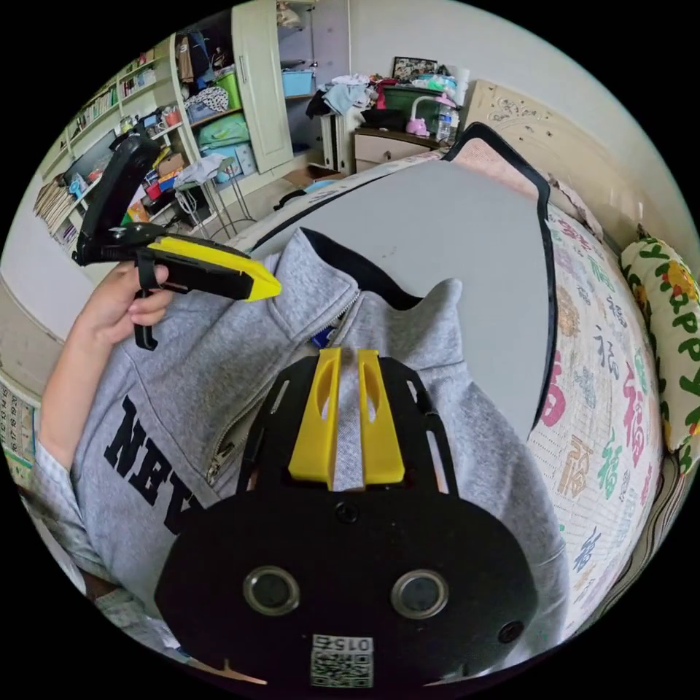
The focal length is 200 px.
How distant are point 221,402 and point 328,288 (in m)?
0.19

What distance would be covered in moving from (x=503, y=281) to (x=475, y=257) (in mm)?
70

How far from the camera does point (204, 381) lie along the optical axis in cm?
21.0

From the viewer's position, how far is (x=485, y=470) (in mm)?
163

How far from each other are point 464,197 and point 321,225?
467 mm

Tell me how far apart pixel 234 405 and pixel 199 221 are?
7.002 feet

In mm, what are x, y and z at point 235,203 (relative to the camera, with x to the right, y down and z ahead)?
(-1159, -1521, 1529)

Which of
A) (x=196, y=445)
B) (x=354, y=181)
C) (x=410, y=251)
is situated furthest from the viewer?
(x=354, y=181)

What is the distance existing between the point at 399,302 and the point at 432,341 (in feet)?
0.27

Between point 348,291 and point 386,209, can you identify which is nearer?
point 348,291

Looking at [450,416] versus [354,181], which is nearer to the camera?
[450,416]

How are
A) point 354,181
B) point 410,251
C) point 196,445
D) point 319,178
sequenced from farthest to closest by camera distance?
1. point 319,178
2. point 354,181
3. point 410,251
4. point 196,445

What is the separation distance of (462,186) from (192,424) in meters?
0.93

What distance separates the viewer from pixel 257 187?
5.226 feet

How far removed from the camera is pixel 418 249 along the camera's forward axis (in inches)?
12.57

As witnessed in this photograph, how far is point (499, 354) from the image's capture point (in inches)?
9.22

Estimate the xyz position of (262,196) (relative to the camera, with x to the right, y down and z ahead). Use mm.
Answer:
(-867, -1539, 1534)

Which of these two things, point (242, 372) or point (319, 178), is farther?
point (319, 178)

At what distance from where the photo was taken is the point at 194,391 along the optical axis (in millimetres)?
203

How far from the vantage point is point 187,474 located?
161 millimetres

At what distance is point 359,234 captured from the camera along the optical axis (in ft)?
1.10

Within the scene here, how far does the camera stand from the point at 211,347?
8.83 inches

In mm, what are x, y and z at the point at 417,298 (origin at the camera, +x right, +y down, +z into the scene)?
(88, -73, 254)
